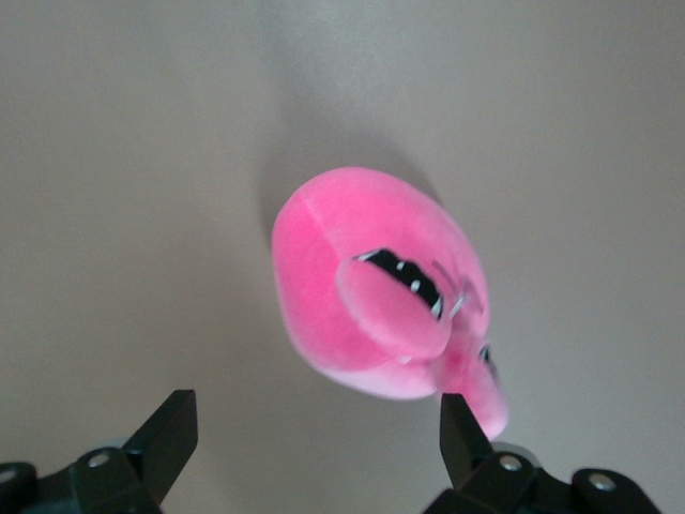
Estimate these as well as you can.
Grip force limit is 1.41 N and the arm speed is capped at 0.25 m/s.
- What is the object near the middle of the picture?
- It is a pink plush toy with an embroidered open mouth.
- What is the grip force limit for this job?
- 1.41 N
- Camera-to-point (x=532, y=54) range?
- That's 32.2 cm.
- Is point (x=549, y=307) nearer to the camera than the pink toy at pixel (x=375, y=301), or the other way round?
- The pink toy at pixel (x=375, y=301) is in front.
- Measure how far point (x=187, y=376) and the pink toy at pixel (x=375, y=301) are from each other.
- approx 27.4 cm
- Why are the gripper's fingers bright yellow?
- They aren't yellow; they're black.
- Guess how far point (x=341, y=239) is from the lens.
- Looks like 22.3 cm.
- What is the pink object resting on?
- A plain greyish surface
